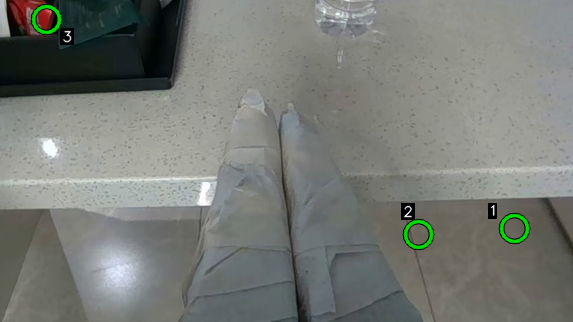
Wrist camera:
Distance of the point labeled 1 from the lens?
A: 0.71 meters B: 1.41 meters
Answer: B
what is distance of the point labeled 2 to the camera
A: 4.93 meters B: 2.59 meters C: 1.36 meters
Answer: C
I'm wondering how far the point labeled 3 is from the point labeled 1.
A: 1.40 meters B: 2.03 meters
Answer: A
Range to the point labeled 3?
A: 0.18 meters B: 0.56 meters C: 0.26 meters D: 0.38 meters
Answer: D
